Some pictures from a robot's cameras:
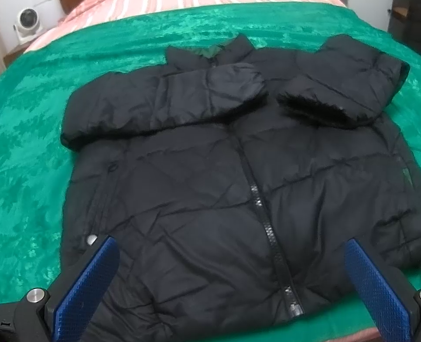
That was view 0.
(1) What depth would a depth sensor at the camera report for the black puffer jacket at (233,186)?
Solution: The distance from the camera to the black puffer jacket at (233,186) comes out to 302 mm.
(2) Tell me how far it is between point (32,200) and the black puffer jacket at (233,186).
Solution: The distance from point (32,200) to the black puffer jacket at (233,186) is 347 mm.
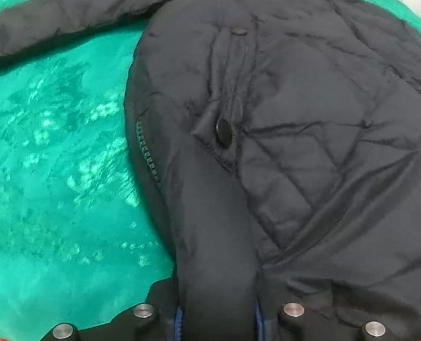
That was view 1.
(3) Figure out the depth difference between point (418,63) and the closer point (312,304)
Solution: Taking point (312,304) as the reference, point (418,63) is farther away by 162 mm.
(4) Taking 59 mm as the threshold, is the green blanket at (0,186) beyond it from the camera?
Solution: yes
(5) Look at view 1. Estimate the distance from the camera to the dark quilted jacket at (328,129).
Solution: From the lens, the dark quilted jacket at (328,129) is about 150 mm away.
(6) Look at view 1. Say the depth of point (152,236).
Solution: Seen from the camera, point (152,236) lies at a depth of 139 mm.
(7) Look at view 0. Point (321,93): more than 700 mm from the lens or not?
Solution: no
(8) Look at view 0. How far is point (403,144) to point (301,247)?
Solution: The 3D distance between point (403,144) and point (301,247) comes to 242 mm.
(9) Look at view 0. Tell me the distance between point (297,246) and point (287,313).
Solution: The distance from point (297,246) to point (287,313) is 70 mm.
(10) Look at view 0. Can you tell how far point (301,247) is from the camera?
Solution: Relative to the camera, point (301,247) sits at a depth of 248 mm.
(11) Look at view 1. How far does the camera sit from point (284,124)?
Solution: As far as I can tell, point (284,124) is 151 mm from the camera.
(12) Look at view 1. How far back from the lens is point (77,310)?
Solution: In camera coordinates, point (77,310) has a depth of 111 mm.
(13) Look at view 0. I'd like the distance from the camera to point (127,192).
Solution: The depth of point (127,192) is 319 mm.
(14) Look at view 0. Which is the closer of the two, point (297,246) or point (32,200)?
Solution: Comparing point (297,246) with point (32,200), the nearer to the camera is point (297,246).
